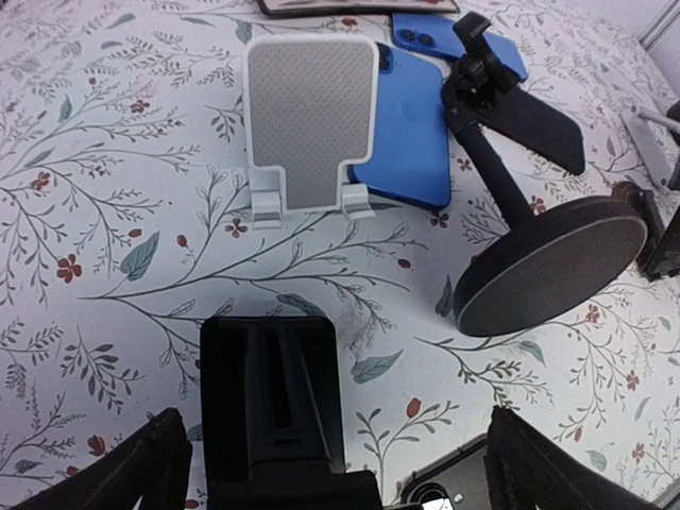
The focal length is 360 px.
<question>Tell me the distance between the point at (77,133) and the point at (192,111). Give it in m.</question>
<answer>approximately 0.092m</answer>
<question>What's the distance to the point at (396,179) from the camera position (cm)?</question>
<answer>approximately 22.1cm</answer>
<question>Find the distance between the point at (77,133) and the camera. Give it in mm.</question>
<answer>approximately 210mm</answer>
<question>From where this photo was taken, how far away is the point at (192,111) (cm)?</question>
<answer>approximately 23.1cm</answer>
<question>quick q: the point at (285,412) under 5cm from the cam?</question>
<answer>no</answer>
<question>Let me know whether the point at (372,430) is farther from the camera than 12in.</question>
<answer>no</answer>
